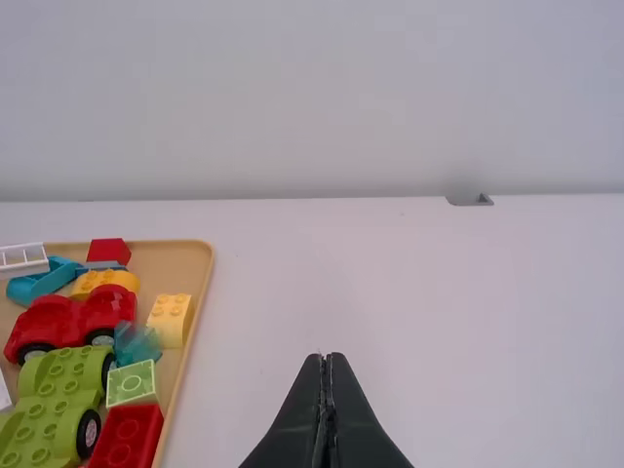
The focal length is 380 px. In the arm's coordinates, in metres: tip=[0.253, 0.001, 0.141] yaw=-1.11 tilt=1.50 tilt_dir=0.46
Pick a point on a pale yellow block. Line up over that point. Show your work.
Pale yellow block: pixel (171, 320)
Where the gripper would land: below the picture
Gap right in the picture ≈ -0.130 m
Gap up in the picture ≈ 0.185 m
Picture right, in the arm's axes = (cos(yaw), sin(yaw)) = (cos(-1.11), sin(-1.11)) = (0.445, -0.896)
Picture up, in the arm's axes = (-sin(yaw), cos(yaw)) = (0.896, 0.445)
Move = gap right × picture right + gap up × picture up = -0.130 × (0.445, -0.896) + 0.185 × (0.896, 0.445) = (0.108, 0.199) m
Goal = tip + move = (0.253, 0.001) + (0.108, 0.199) = (0.361, 0.200) m
Distance to move = √(0.108² + 0.199²) = 0.226 m
Lined up before the move (within 0.02 m)? 0.226 ≥ 0.02, so no
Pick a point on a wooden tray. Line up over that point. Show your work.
Wooden tray: pixel (168, 257)
Where the gripper would land: below the picture
Gap right in the picture ≈ -0.175 m
Gap up in the picture ≈ 0.301 m
Picture right, in the arm's axes = (cos(yaw), sin(yaw)) = (cos(-1.11), sin(-1.11)) = (0.445, -0.896)
Picture up, in the arm's axes = (-sin(yaw), cos(yaw)) = (0.896, 0.445)
Move = gap right × picture right + gap up × picture up = -0.175 × (0.445, -0.896) + 0.301 × (0.896, 0.445) = (0.192, 0.291) m
Goal = tip + move = (0.253, 0.001) + (0.192, 0.291) = (0.445, 0.292) m
Distance to move = √(0.192² + 0.291²) = 0.349 m
Lined up before the move (within 0.02 m)? 0.349 ≥ 0.02, so no
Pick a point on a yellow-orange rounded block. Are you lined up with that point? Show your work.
Yellow-orange rounded block: pixel (105, 281)
Where the gripper would land: below the picture
Gap right in the picture ≈ -0.209 m
Gap up in the picture ≈ 0.232 m
Picture right, in the arm's axes = (cos(yaw), sin(yaw)) = (cos(-1.11), sin(-1.11)) = (0.445, -0.896)
Picture up, in the arm's axes = (-sin(yaw), cos(yaw)) = (0.896, 0.445)
Move = gap right × picture right + gap up × picture up = -0.209 × (0.445, -0.896) + 0.232 × (0.896, 0.445) = (0.115, 0.291) m
Goal = tip + move = (0.253, 0.001) + (0.115, 0.291) = (0.368, 0.292) m
Distance to move = √(0.115² + 0.291²) = 0.313 m
Lined up (within 0.02 m)? 0.313 ≥ 0.02, so no
